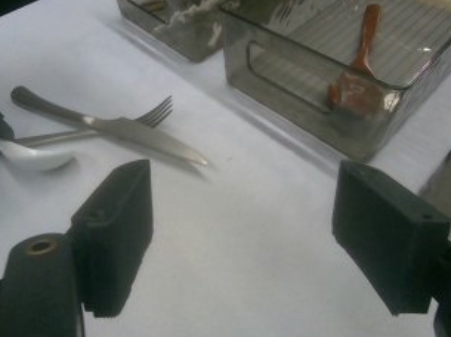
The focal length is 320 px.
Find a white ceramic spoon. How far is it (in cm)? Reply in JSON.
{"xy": [30, 158], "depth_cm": 26.4}
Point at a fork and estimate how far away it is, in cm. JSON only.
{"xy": [153, 118], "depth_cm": 28.4}
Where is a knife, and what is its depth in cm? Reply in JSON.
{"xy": [123, 127], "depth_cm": 27.8}
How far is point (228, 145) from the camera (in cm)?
26.6
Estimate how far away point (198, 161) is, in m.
0.251
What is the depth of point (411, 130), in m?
0.257
